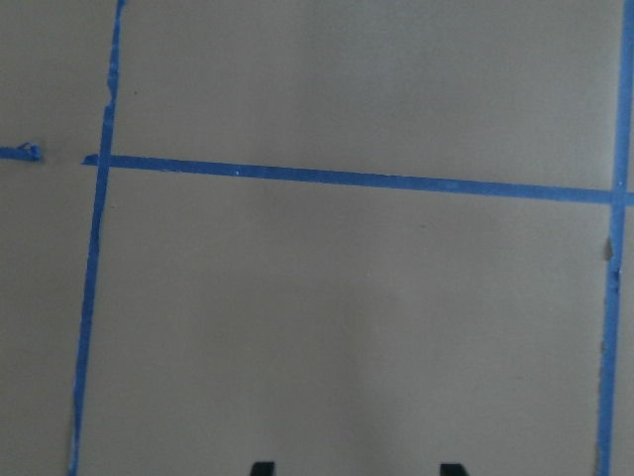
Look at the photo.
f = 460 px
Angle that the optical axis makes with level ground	84°
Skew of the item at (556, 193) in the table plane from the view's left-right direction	5°
